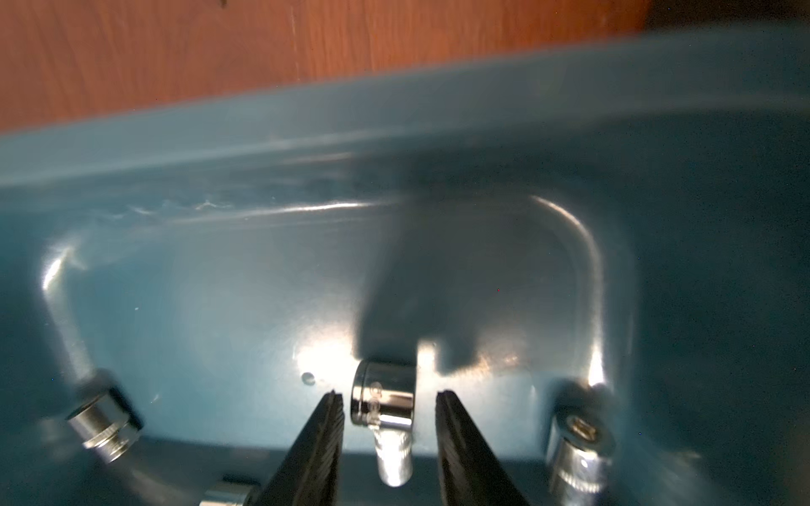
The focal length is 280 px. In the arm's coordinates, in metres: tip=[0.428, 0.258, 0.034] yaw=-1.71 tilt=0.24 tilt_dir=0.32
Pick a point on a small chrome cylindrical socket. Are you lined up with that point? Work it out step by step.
Small chrome cylindrical socket: at (384, 388)
Going straight down, the gripper lands at: (397, 411)
Gap right in the picture ≈ -0.005 m
Gap up in the picture ≈ 0.005 m
Picture right, in the arm's axes = (cos(yaw), sin(yaw)) = (cos(-1.71), sin(-1.71)) = (-0.139, -0.990)
Picture up, in the arm's axes = (-sin(yaw), cos(yaw)) = (0.990, -0.139)
Move = gap right × picture right + gap up × picture up = -0.005 × (-0.139, -0.990) + 0.005 × (0.990, -0.139) = (0.006, 0.004) m
Goal = tip + move = (0.428, 0.258) + (0.006, 0.004) = (0.434, 0.262) m
Length of the move = √(0.006² + 0.004²) = 0.007 m
Lined up (within 0.02 m)? 0.007 < 0.02, so yes
